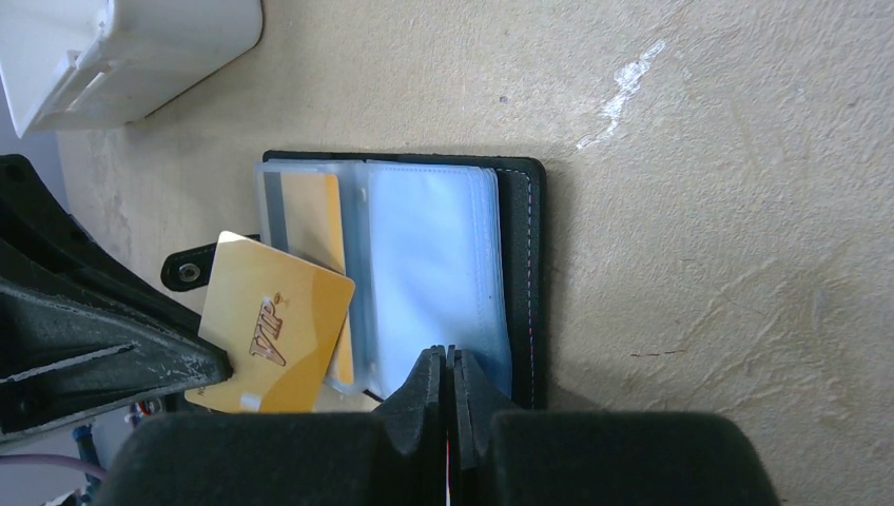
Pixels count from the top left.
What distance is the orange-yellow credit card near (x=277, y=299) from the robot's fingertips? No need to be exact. 8 centimetres
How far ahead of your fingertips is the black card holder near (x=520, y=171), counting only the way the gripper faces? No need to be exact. 2 centimetres
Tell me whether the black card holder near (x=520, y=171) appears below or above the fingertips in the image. above
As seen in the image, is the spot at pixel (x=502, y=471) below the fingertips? yes
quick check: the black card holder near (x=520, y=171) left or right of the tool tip right
